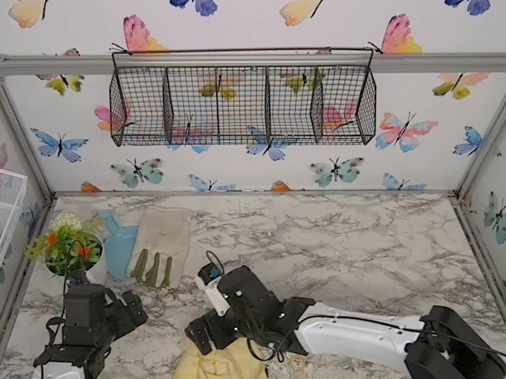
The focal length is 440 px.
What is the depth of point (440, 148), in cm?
116.3
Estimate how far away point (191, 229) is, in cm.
115.0
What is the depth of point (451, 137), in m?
1.131
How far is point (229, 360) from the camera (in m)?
0.902
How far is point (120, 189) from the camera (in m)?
1.267
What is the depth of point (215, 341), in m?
0.783
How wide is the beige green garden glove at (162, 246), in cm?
12.4
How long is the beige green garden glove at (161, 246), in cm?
24.4
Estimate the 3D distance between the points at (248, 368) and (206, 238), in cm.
36.8
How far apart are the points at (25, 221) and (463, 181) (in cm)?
120.9
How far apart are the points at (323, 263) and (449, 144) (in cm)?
47.0
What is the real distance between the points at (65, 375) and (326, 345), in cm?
35.5
